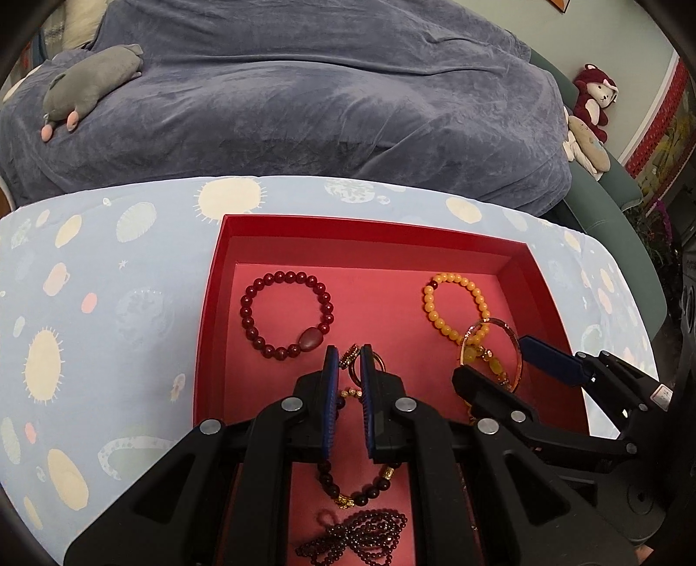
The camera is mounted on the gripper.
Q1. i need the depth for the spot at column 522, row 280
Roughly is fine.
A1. 20cm

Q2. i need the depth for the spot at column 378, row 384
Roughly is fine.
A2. 9cm

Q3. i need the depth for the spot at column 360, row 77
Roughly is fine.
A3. 63cm

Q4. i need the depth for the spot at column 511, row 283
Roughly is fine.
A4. 21cm

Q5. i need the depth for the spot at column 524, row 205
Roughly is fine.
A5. 84cm

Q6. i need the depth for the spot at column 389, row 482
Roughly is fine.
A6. 12cm

